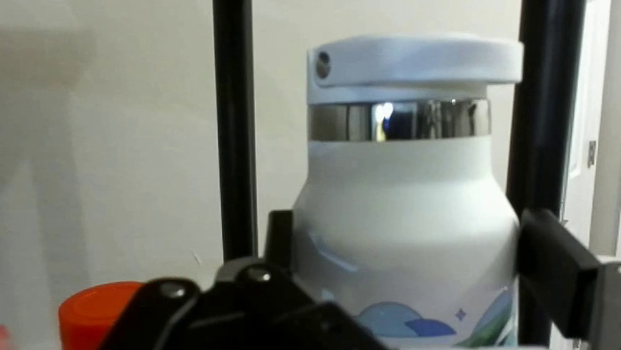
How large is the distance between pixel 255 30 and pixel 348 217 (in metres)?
0.504

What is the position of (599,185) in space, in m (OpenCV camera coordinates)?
(1.173, 0.044, 2.117)

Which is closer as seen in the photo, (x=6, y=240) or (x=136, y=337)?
(x=136, y=337)

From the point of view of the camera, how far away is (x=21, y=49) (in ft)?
1.393

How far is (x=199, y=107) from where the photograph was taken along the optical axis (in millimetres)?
561

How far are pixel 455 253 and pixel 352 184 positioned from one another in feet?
0.110

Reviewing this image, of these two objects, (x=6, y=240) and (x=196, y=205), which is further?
(x=196, y=205)

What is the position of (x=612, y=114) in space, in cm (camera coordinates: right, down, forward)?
(117.9, -23.7, 204.9)

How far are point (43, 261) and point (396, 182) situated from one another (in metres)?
0.405

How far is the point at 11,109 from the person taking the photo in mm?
423

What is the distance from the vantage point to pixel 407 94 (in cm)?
13.8

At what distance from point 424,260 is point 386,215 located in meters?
0.016

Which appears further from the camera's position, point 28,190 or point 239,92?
point 28,190

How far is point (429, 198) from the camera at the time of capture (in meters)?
0.143

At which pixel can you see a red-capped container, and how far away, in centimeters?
(93, 311), 25.6 centimeters

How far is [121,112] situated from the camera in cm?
49.5

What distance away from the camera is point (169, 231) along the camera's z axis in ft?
1.796

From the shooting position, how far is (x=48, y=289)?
0.456 meters
